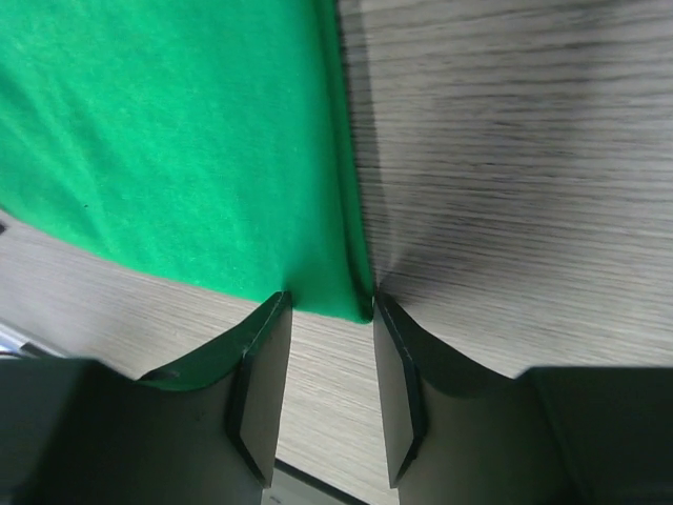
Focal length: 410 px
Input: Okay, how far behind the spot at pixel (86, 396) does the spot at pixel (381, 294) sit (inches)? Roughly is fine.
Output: ~4 in
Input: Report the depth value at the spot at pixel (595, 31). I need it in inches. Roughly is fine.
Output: ~3 in
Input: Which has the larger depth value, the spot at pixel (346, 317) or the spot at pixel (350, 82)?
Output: the spot at pixel (346, 317)
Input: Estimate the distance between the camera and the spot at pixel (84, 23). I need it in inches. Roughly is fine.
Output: ~5 in
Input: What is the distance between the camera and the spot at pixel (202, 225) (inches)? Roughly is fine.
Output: ~6 in
